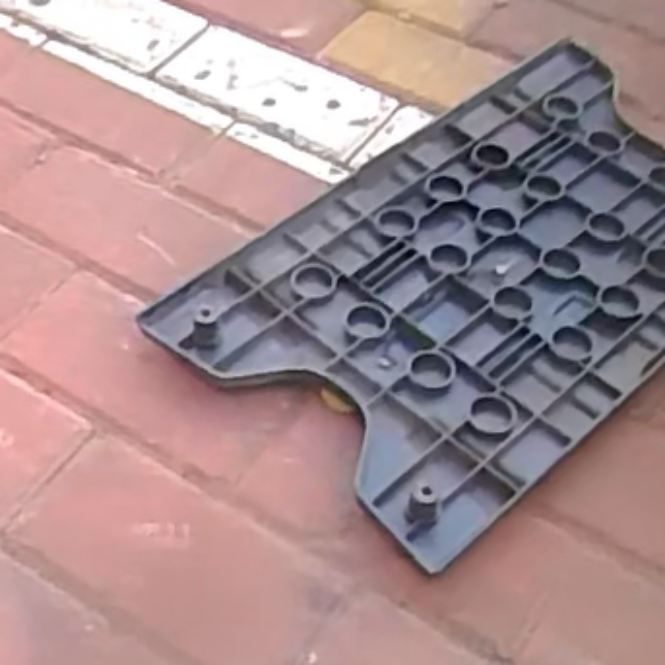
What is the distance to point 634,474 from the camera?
27.34 inches

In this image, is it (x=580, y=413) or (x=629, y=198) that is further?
(x=629, y=198)

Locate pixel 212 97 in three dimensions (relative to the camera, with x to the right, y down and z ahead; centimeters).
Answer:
(-10.2, -19.8, 95.0)

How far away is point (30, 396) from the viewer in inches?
28.45

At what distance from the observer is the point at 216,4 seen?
105.2 cm

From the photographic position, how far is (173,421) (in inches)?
27.80

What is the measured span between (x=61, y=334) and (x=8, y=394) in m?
0.057

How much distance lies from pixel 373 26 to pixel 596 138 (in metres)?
0.244

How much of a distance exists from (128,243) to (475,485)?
1.059 feet

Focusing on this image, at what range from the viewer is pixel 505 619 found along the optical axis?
2.065 feet

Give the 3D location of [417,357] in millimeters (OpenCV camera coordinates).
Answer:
(56, 17, 731)

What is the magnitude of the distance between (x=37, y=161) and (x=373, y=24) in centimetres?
33.0

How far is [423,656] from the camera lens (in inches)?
24.17

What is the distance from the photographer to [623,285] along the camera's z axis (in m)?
0.785

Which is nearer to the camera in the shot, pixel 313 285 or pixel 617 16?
pixel 313 285

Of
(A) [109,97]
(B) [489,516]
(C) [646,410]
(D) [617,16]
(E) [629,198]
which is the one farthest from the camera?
(D) [617,16]

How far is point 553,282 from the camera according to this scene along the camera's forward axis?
0.786 m

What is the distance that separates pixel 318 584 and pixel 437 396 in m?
0.149

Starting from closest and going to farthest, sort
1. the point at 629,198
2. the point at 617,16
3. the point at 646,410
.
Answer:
the point at 646,410 < the point at 629,198 < the point at 617,16

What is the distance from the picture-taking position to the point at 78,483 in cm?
68.0

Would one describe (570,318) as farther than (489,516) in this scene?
Yes

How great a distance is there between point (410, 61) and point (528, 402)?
0.407 metres

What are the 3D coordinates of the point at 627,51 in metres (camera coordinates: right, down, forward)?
(0.267, -0.254, 1.020)
